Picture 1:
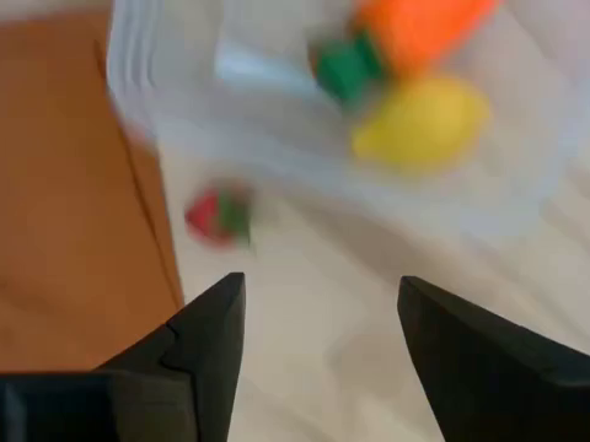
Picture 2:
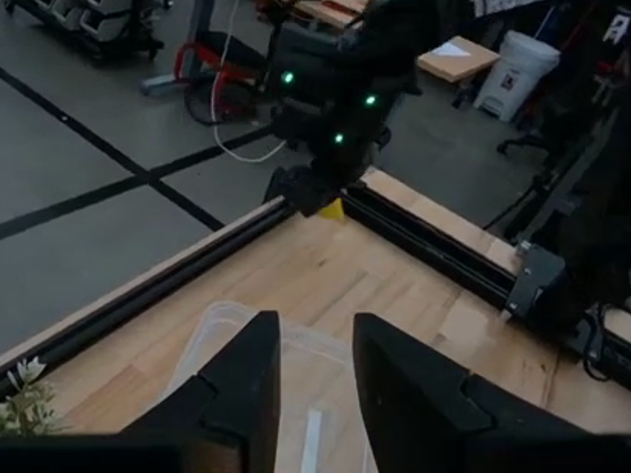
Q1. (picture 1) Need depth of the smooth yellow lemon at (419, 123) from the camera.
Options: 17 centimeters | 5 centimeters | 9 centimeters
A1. 17 centimeters

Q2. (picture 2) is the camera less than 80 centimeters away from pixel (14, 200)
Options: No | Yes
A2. No

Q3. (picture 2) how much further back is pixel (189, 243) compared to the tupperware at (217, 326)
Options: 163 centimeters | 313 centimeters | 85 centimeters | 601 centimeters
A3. 163 centimeters

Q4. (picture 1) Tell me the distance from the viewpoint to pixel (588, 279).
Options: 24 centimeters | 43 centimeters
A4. 24 centimeters

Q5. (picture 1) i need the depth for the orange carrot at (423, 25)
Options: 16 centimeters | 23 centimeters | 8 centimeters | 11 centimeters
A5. 16 centimeters

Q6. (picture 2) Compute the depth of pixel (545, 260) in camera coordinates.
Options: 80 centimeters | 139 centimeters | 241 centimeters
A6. 80 centimeters

